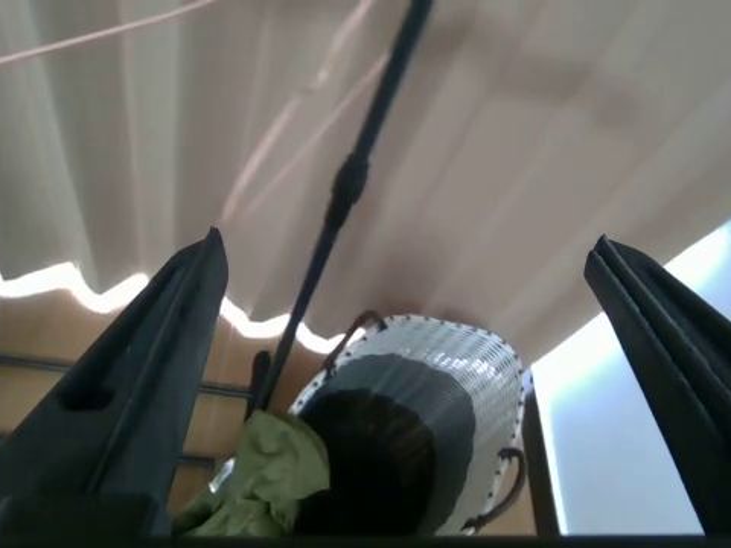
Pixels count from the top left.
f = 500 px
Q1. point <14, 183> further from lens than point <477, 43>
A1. Yes

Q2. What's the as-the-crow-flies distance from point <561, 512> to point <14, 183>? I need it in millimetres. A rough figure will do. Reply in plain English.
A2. About 1310 millimetres.

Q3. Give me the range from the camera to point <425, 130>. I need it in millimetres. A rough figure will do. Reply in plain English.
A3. Somewhere near 878 millimetres.

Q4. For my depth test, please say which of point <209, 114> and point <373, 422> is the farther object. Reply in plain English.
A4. Point <373, 422> is more distant.

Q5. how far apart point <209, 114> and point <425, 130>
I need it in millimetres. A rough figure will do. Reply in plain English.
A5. Around 367 millimetres.

